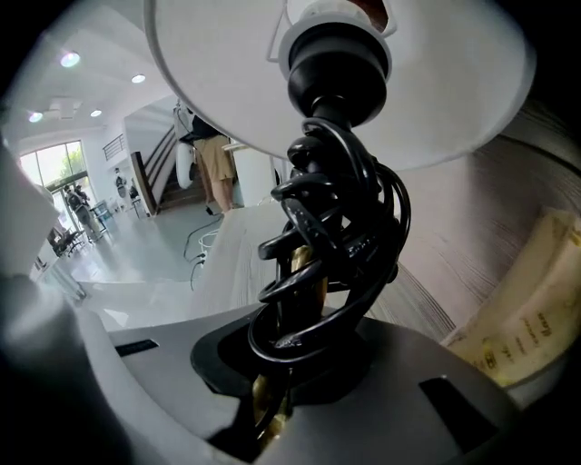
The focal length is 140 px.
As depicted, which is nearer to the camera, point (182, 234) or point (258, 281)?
point (258, 281)

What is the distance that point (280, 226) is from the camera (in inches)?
17.29

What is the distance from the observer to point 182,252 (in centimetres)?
110.1

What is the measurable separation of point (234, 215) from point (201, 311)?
40.2 centimetres

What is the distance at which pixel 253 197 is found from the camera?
1.16 m

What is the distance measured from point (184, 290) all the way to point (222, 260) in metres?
0.78

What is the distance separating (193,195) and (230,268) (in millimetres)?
2922

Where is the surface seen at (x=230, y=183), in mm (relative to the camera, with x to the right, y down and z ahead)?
(-651, -525, 1372)

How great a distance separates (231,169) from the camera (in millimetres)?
1260

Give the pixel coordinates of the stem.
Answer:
(320, 292)

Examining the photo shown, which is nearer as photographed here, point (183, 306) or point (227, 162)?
point (183, 306)

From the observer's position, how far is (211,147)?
3.512 ft

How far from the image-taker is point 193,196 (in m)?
2.42

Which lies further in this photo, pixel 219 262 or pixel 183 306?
pixel 183 306

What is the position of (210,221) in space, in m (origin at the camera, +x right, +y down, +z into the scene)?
(-1.001, -0.140, 1.571)

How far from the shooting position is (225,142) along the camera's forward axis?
1.08 metres

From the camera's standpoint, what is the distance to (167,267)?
938 mm

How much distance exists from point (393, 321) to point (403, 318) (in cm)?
2.1

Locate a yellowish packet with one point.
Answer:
[536,310]
